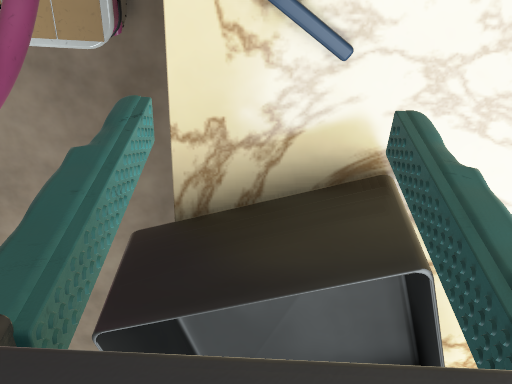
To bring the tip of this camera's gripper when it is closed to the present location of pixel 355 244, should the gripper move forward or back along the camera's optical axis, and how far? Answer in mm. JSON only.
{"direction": "forward", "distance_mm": 228}

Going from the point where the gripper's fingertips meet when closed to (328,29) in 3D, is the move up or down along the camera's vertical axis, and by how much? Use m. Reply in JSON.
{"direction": "up", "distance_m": 0.107}

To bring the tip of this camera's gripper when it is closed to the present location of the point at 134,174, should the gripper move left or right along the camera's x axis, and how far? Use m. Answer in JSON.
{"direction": "left", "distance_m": 0.041}

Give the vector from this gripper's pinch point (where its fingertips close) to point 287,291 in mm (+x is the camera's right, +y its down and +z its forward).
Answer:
(19, 99, 207)

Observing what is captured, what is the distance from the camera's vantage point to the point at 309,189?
1.588ft

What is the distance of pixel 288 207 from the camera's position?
466 millimetres

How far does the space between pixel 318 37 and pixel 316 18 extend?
0.015 metres

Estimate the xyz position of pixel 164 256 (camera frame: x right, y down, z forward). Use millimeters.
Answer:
(-86, 61, 458)

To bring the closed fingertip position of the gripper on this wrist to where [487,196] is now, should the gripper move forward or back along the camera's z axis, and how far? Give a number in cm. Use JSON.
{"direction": "back", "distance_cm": 4.8}

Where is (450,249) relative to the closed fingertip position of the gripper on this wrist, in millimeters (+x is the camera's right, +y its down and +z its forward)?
(40, 36, -54)

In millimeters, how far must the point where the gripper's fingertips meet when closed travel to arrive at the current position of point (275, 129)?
285

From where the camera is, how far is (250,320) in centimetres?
58.3

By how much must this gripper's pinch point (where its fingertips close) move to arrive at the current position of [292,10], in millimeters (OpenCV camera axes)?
(23, -119, 213)

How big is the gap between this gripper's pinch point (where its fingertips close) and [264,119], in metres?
0.280

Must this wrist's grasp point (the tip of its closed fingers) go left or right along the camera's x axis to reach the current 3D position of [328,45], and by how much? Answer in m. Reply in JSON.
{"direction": "right", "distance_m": 0.053}

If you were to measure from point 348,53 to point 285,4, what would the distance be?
6.5 centimetres

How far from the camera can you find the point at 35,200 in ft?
0.353

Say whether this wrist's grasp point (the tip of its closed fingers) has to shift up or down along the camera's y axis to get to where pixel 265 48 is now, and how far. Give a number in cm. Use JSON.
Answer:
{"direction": "up", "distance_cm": 9.8}

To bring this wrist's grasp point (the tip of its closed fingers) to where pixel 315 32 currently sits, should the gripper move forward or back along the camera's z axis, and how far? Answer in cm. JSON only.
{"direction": "forward", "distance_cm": 22.2}
